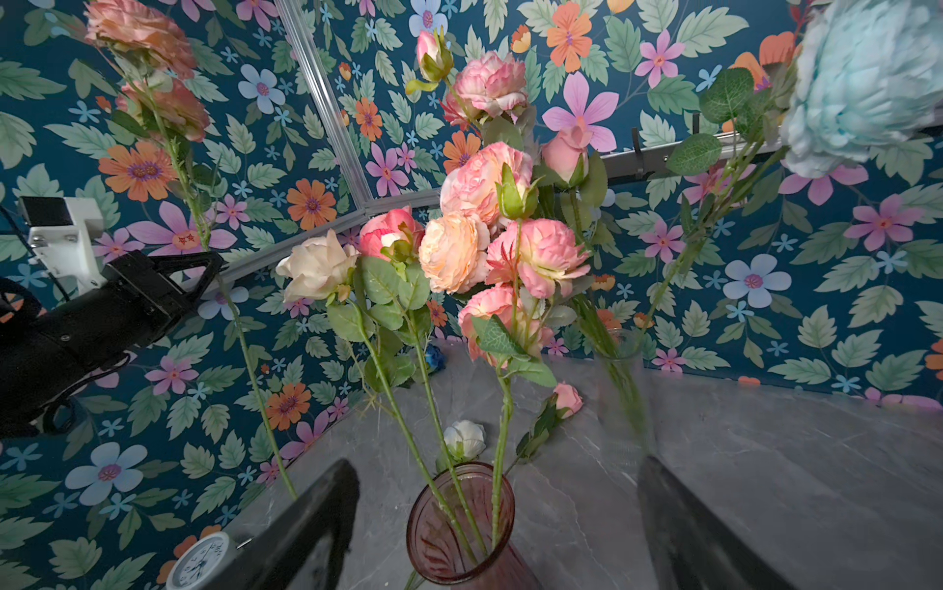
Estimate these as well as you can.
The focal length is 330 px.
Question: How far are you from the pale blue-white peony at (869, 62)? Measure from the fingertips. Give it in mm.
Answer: roughly 232 millimetres

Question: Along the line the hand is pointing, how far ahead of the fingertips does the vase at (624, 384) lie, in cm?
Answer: roughly 29.2 centimetres

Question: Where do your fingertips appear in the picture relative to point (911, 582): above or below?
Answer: above

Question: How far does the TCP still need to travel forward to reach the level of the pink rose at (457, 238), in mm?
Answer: roughly 201 millimetres

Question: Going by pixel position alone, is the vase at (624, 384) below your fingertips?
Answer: no

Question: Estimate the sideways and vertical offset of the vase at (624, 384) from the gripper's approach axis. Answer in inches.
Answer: right by 7.3 inches, down by 8.9 inches

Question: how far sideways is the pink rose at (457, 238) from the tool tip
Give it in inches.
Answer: left by 1.0 inches

